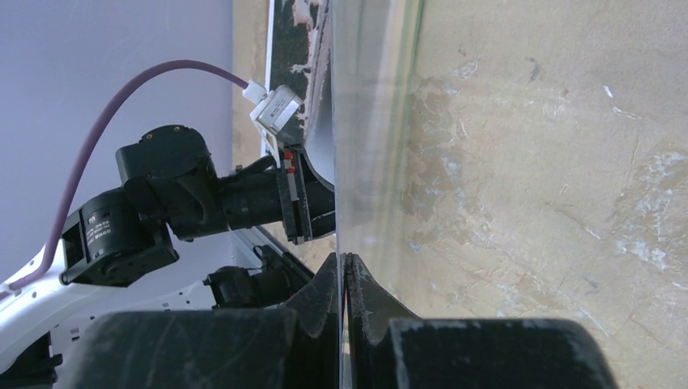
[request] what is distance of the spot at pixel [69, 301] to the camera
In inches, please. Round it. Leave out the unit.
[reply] 13
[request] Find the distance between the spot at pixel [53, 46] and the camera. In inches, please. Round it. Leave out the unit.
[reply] 22
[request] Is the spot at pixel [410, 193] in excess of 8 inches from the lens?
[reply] Yes
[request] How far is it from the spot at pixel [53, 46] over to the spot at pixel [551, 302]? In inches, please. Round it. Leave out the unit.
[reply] 31
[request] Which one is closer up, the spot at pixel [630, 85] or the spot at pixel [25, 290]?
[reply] spot at pixel [630, 85]
